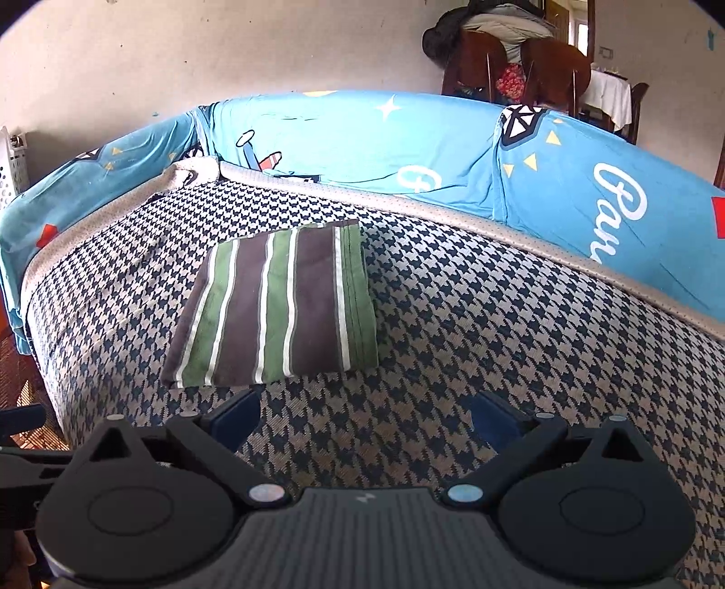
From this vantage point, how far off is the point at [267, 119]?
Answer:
around 58.6cm
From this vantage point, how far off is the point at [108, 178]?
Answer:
around 51.4cm
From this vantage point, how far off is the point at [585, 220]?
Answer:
around 35.8cm
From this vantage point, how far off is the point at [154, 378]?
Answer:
around 28.2cm
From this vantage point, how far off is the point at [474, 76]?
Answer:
around 133.3cm
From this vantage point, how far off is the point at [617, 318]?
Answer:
around 29.5cm
